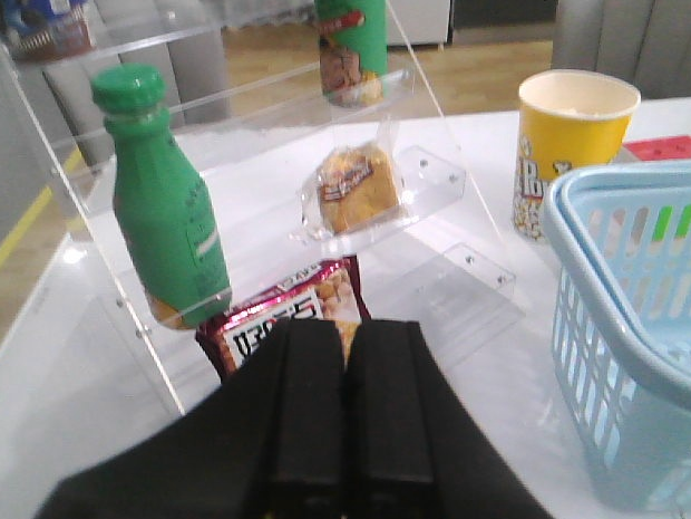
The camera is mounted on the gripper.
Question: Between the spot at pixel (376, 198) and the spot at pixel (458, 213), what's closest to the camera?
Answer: the spot at pixel (376, 198)

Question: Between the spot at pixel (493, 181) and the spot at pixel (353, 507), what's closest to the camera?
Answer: the spot at pixel (353, 507)

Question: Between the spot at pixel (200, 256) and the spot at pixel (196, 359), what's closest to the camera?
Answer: the spot at pixel (200, 256)

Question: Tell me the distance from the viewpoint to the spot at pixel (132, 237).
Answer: 38.2 cm

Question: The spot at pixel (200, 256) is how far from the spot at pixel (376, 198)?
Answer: 18.1 cm

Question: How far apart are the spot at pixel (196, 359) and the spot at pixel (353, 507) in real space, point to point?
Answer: 50.3 cm

